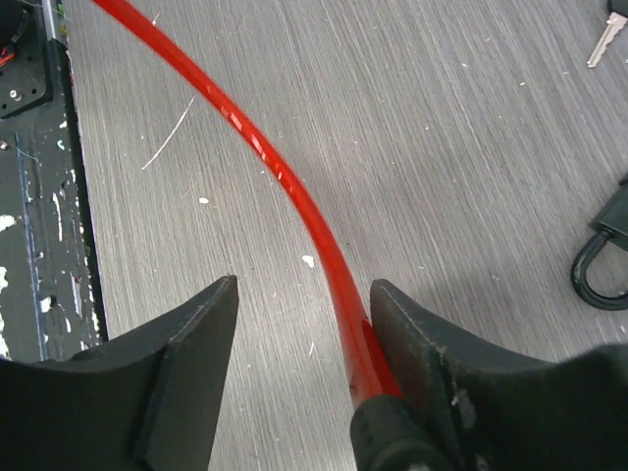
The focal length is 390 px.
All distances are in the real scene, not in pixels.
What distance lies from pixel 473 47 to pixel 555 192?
12.2 cm

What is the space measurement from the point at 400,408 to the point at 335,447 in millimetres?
212

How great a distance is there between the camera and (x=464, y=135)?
0.275 meters

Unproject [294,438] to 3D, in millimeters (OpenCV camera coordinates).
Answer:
(-10, 143, 277)

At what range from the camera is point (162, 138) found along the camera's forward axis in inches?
13.67

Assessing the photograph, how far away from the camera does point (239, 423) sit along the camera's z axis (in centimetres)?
29.0

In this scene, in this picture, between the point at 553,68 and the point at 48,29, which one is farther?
the point at 48,29

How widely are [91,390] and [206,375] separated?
2.23 inches

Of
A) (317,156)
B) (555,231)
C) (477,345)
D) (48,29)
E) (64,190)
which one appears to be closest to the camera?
(477,345)

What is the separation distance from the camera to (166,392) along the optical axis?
2.97 inches

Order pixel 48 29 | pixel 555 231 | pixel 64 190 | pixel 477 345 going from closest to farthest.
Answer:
pixel 477 345, pixel 555 231, pixel 64 190, pixel 48 29

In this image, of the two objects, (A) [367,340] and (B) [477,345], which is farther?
(A) [367,340]

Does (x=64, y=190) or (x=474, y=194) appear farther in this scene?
(x=64, y=190)

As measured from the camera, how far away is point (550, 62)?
0.266 meters

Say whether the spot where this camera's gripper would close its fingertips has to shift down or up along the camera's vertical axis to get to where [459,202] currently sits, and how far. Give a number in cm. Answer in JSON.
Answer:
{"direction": "up", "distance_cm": 4.4}

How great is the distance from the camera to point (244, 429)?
28.8 cm

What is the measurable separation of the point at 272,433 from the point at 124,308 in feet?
0.542

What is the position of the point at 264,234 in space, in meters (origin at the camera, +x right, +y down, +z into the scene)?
(-0.035, -0.005, 0.307)

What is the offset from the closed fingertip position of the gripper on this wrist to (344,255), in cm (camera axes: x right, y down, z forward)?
(2.9, -0.6, 13.7)

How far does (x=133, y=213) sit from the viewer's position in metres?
0.344

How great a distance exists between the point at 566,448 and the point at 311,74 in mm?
317

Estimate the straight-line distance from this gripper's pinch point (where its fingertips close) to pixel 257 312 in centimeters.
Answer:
15.9

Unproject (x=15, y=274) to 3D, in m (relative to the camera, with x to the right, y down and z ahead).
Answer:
(-0.284, 0.033, 0.368)

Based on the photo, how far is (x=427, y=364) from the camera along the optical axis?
0.079 metres

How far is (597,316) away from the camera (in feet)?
0.778

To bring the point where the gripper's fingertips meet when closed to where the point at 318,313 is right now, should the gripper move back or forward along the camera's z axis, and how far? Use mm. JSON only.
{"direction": "forward", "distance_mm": 136}

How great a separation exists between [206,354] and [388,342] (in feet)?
0.176
